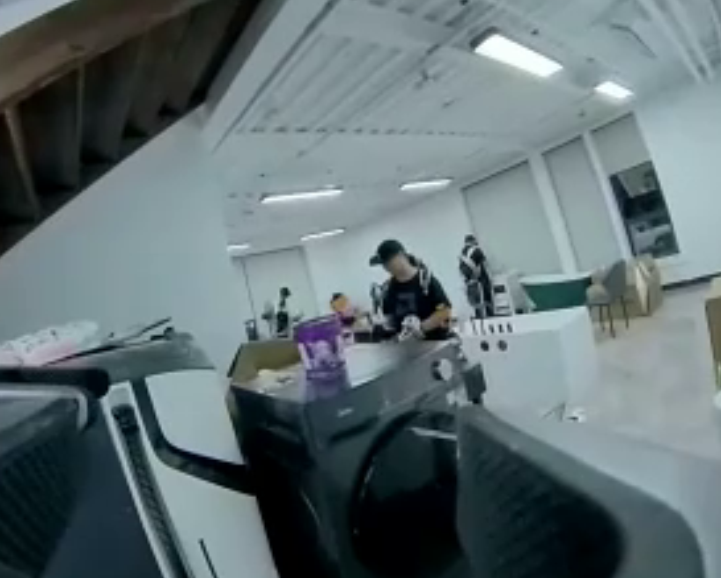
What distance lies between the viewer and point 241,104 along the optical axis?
221.0cm

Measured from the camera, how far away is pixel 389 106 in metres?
3.429

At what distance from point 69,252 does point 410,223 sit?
18.861 feet

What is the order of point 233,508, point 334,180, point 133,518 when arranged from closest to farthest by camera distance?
point 133,518 < point 233,508 < point 334,180

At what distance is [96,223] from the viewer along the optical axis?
179.5 centimetres

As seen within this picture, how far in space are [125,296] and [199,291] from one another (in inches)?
17.37

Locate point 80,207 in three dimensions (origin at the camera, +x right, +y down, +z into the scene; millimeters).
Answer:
(-1469, -404, 1738)

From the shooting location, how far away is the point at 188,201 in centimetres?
219.9

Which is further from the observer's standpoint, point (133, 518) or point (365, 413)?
point (365, 413)

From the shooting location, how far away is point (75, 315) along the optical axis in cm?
170.5

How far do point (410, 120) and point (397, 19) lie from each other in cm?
186.3

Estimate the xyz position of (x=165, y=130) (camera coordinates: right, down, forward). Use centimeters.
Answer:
(-115.7, -95.1, 207.5)

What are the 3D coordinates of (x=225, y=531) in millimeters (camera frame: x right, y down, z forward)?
(-302, 619, 906)

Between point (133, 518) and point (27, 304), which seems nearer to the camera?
point (133, 518)

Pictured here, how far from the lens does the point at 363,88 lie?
9.712 feet

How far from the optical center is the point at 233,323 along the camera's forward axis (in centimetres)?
235.1

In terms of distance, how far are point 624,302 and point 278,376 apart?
15.261ft

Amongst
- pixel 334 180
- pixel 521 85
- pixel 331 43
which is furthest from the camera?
pixel 334 180

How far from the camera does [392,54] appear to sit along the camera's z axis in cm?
256.0

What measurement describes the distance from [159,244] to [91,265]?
1.350 ft

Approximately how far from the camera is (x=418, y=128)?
419.0cm

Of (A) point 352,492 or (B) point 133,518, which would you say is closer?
(B) point 133,518

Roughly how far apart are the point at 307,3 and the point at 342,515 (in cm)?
190.6
